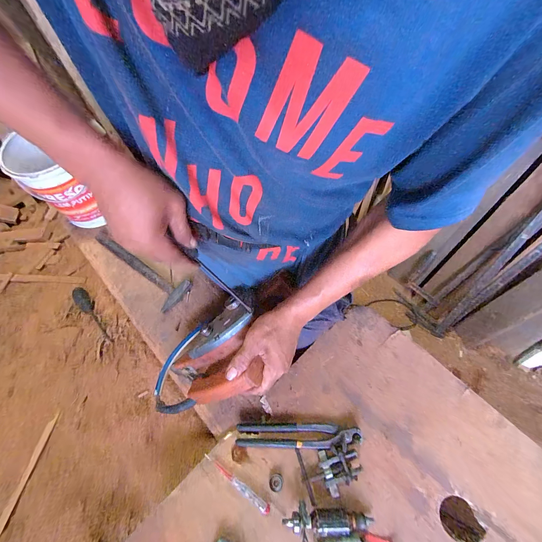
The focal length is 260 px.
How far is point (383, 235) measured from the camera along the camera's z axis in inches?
13.17

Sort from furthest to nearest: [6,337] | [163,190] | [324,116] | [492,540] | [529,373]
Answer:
[529,373] > [6,337] > [492,540] > [163,190] > [324,116]

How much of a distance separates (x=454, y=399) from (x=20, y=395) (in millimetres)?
1033

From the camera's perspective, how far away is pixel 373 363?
1.748 ft

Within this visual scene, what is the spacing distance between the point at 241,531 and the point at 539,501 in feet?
1.641

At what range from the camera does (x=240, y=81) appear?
17.3 cm

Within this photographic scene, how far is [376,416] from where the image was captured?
1.604 ft

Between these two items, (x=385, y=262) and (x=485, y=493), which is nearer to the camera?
(x=385, y=262)

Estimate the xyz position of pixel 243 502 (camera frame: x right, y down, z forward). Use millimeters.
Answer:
(-46, 390, 440)

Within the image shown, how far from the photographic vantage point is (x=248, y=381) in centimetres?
37.2

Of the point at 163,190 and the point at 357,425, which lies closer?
the point at 163,190

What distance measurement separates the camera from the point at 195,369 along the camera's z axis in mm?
453

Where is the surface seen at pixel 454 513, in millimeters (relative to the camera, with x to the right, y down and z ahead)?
(294, 388, 417)

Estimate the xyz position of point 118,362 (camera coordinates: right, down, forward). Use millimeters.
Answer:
(-394, 237, 673)

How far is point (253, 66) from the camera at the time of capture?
0.537 ft

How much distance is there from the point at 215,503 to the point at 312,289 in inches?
16.05

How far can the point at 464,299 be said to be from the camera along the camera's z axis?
1.134m

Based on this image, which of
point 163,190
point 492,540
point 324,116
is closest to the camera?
point 324,116

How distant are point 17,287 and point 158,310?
643 mm

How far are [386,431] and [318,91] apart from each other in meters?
0.542

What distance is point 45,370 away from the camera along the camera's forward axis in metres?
0.699

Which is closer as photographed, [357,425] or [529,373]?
[357,425]

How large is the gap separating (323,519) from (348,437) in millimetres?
121
